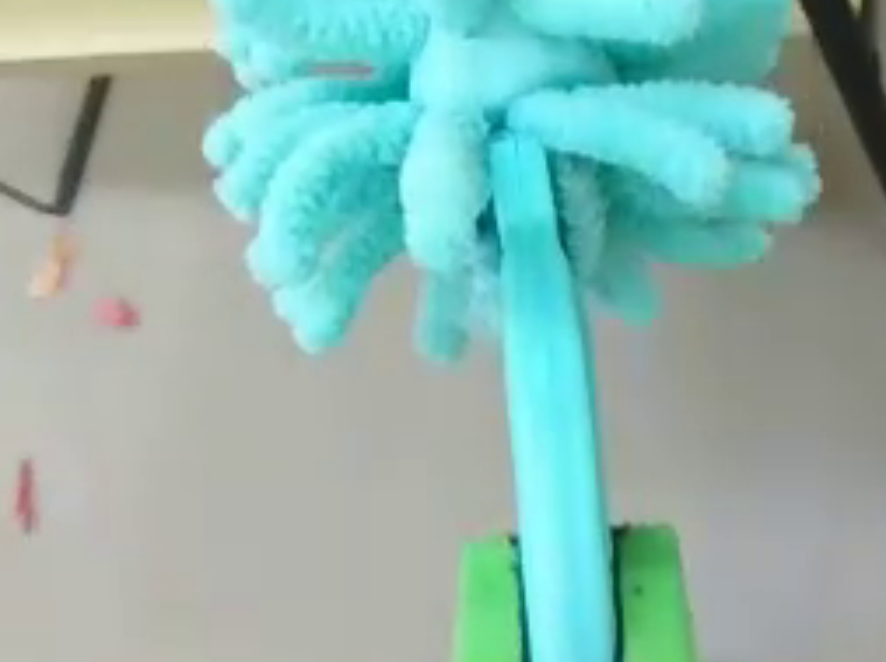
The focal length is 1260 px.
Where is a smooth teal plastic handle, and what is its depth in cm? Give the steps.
Pixel: (565, 558)
Opposite edges: (522, 594), (616, 586)
Size in the image = sqrt((616 - 522)^2 + (594 - 586)^2) = 94 px
Physical size ≈ 1.0 cm
Depth = focal length * physical size / size in the image = 1260 * 1.0 / 94 = 13.4 cm
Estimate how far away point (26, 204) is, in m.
0.580
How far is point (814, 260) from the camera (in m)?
0.424
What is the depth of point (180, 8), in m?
0.349
